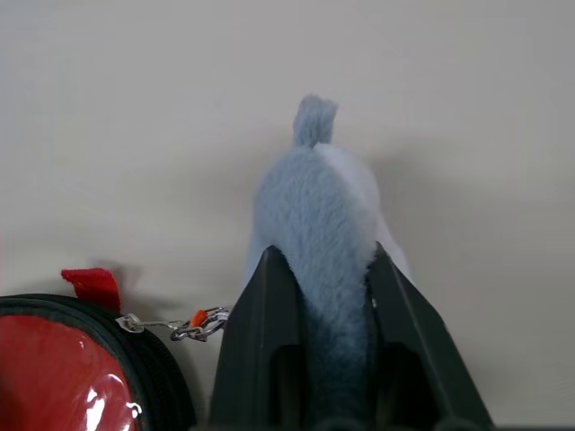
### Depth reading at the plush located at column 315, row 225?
The camera sees the plush located at column 315, row 225 at a depth of 7.2 cm.

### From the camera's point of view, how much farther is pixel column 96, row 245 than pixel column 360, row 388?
With pixel column 360, row 388 set to zero depth, pixel column 96, row 245 sits at 11.1 cm.

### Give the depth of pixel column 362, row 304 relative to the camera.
From where the picture was taken, pixel column 362, row 304 is about 6.6 cm away.

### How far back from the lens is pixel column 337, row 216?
Pixel column 337, row 216 sits 7.3 cm from the camera.

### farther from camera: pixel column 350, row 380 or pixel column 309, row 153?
Measured from the camera, the farther of pixel column 350, row 380 and pixel column 309, row 153 is pixel column 309, row 153.

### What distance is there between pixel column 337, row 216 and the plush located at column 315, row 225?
The straight-line distance between pixel column 337, row 216 and the plush located at column 315, row 225 is 0.5 cm.

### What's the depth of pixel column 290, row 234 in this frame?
In camera coordinates, pixel column 290, row 234 has a depth of 7.4 cm.

